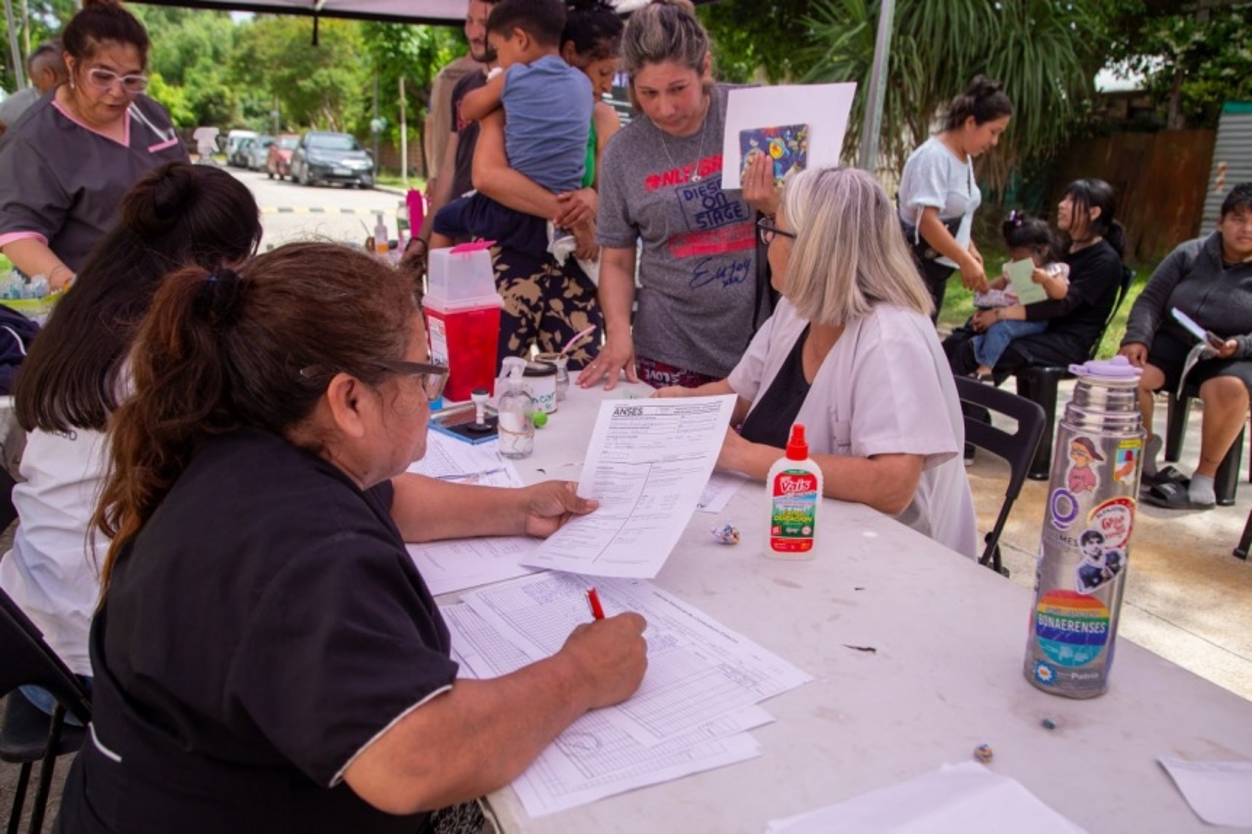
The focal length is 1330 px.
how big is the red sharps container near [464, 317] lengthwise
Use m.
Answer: About 0.247 meters.
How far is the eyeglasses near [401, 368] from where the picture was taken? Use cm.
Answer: 120.1 centimeters from the camera.
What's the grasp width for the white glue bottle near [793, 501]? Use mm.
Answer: About 58 millimeters, judging by the image.
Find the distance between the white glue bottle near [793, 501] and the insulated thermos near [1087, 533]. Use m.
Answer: They're about 0.398 meters apart.
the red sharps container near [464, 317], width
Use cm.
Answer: Maybe 11.7 centimeters.
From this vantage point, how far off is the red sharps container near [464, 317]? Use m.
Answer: Roughly 2.146 meters.
